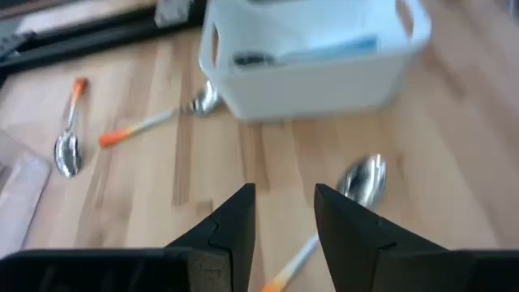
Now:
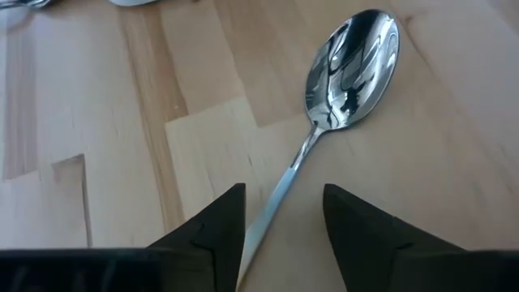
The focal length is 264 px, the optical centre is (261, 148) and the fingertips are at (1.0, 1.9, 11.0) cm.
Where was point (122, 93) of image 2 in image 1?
[236, 170]
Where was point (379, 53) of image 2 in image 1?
[370, 182]
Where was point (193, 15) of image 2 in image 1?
[280, 134]
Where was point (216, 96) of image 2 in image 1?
[286, 181]
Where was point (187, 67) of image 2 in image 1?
[272, 163]
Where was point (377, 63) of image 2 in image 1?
[370, 187]
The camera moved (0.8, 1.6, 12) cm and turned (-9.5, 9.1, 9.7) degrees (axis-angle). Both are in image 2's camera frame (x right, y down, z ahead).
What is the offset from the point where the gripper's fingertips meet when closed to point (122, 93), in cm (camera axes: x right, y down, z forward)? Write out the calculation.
In image 1: (236, 170)
Lens distortion: small
Without the rotation = (236, 170) rotated by (9.5, -9.1, -9.7) degrees = (193, 134)
Parallax in x = 193 - 122 = 71 px
Pixels from centre = 193 - 261 = -68 px
Depth = (focal length * move right - pixels from centre * move ahead) / parallax = (264 * 0.8 - (-68) * 12) / 71 = (211.2 - (-816)) / 71 = 1027.2 / 71 = 14.5 cm
Right of the camera = (x - centre x) * depth / focal length = (122 - 261) * 14.5 / 264 = -7.6 cm
Down from the camera = (y - centre y) * depth / focal length = (93 - 148) * 14.5 / 264 = -3.0 cm
From the fingertips = (right, down, depth) - fingertips = (-7.6, -3.0, 14.5) - (1.0, 1.9, 11.0) = (-8.6, -4.9, 3.5) cm
Between the fingers? no
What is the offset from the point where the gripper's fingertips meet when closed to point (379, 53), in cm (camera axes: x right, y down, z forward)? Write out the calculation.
In image 1: (370, 182)
Lens distortion: small
Without the rotation = (370, 182) rotated by (9.5, -9.1, -9.7) degrees = (324, 123)
Parallax in y = 123 - 53 = 70 px
Pixels from centre = 123 - 148 = -25 px
Depth = (focal length * move down - pixels from centre * move ahead) / parallax = (264 * 1.6 - (-25) * 12) / 70 = (422.4 - (-300)) / 70 = 722.4 / 70 = 10.3 cm
Right of the camera = (x - centre x) * depth / focal length = (379 - 261) * 10.3 / 264 = 4.6 cm
Down from the camera = (y - centre y) * depth / focal length = (53 - 148) * 10.3 / 264 = -3.7 cm
From the fingertips = (right, down, depth) - fingertips = (4.6, -3.7, 10.3) - (1.0, 1.9, 11.0) = (3.6, -5.6, -0.7) cm
Between the fingers? no
